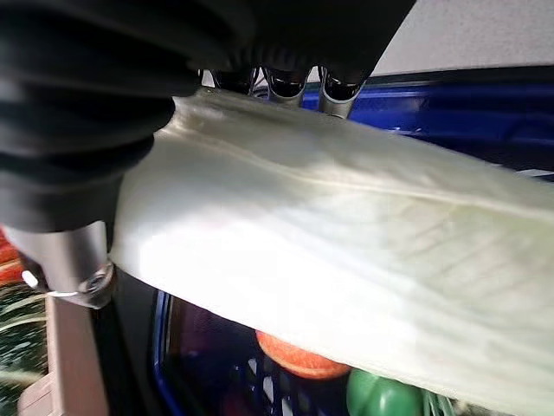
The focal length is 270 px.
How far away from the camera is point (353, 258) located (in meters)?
0.098

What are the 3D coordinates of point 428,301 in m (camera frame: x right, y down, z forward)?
(0.060, 0.029, 0.099)

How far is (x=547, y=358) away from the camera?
0.096 meters

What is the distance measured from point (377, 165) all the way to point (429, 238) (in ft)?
0.109

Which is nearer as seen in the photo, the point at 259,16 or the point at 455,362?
the point at 259,16

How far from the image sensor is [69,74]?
44 mm

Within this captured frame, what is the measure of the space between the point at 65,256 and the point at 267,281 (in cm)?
6.0

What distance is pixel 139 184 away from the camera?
94mm

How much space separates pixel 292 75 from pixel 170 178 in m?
0.062

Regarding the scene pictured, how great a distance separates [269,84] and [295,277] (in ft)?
0.265

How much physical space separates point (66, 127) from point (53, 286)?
4.9cm

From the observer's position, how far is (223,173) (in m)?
0.096

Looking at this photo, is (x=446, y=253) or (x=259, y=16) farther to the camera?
(x=446, y=253)

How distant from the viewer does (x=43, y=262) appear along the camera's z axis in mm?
71

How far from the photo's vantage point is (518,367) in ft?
0.321

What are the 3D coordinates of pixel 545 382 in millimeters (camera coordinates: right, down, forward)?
(102, 58, 97)

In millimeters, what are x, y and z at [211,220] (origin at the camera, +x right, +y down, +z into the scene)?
(-17, 0, 93)

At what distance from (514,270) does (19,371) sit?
0.396 m

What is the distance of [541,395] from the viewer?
3.87 inches

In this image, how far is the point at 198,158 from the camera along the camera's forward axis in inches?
3.82

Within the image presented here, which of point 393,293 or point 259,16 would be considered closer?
point 259,16
